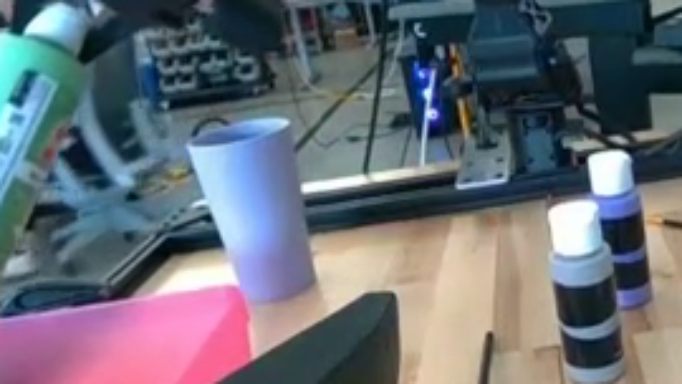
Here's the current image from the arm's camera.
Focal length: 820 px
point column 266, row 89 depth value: 4.488 m
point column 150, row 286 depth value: 0.733 m
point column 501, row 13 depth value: 0.683 m
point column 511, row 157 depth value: 0.759 m
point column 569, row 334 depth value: 0.425 m
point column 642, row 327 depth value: 0.463 m
